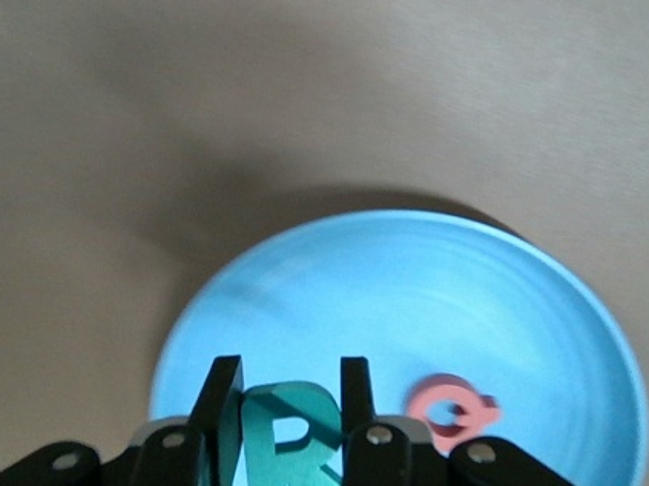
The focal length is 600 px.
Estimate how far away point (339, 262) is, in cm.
23.6
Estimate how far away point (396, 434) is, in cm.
11.6
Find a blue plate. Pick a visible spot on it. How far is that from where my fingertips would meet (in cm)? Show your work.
Where the fingertips would meet: at (290, 385), depth ~ 16.4 cm
Blue plate: at (424, 293), depth ~ 23.9 cm
Ahead = object depth - fingertip depth = 23.9 - 16.4 = 7.5 cm
Right of the fingertips ~ 4.9 cm
Down from the fingertips ~ -1.0 cm
Total distance = sqrt(ahead**2 + right**2 + down**2) = sqrt(7.5**2 + 4.9**2 + (-1.0)**2) = 9.0 cm
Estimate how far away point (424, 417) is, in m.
0.249
